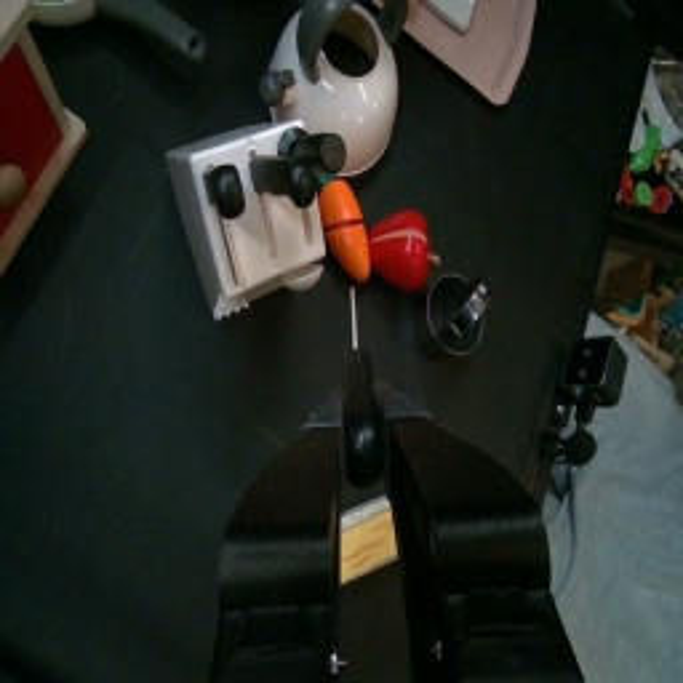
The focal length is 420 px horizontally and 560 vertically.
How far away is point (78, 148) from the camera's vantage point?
32.4 cm

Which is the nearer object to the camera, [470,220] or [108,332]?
[108,332]

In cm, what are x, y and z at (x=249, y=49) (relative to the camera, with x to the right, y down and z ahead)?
(-8.4, -20.0, 37.4)

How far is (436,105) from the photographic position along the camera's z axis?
16.58 inches

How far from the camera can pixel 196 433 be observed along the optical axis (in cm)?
31.8

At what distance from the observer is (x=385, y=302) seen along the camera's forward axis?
37.6 cm

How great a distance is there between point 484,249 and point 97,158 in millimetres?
345

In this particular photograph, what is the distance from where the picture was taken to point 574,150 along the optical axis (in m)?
0.455

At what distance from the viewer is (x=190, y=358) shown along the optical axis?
1.067 feet

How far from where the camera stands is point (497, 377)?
0.393 m

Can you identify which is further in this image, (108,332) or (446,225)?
(446,225)

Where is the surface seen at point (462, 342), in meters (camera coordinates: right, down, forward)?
(0.106, -0.001, 0.371)

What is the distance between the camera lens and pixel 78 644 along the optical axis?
281mm

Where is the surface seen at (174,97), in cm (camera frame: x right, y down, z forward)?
(-14.2, -15.7, 35.2)

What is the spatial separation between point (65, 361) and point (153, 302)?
68 mm

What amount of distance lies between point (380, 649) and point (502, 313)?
252mm

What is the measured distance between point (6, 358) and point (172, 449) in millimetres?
124

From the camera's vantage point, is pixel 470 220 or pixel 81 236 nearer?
pixel 81 236

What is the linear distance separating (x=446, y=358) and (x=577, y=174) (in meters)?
0.234

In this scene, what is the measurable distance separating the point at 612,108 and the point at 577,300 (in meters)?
0.191

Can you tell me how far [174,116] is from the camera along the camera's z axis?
0.349 metres
